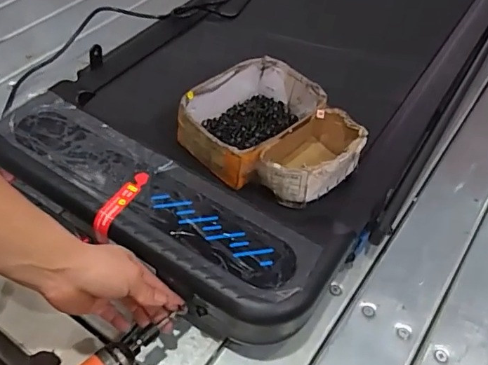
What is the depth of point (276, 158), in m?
0.62
